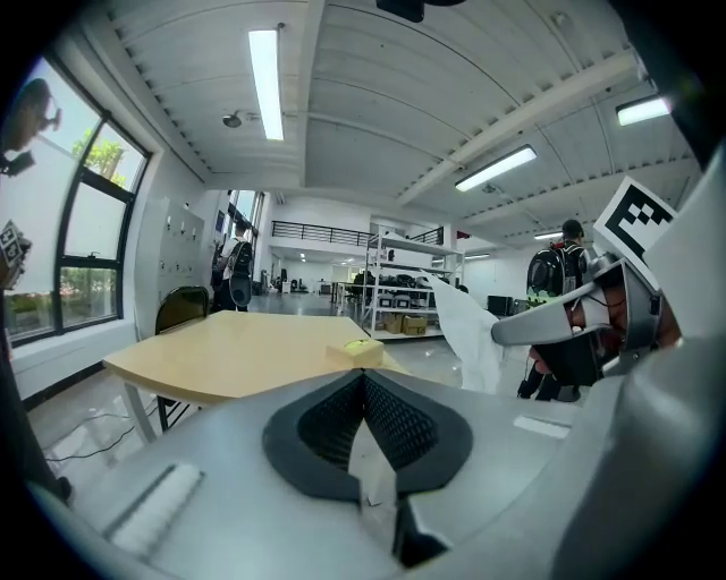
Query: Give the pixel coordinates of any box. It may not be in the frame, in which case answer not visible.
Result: x=364, y=351
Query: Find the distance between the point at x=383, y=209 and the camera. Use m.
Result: 3.19 m.
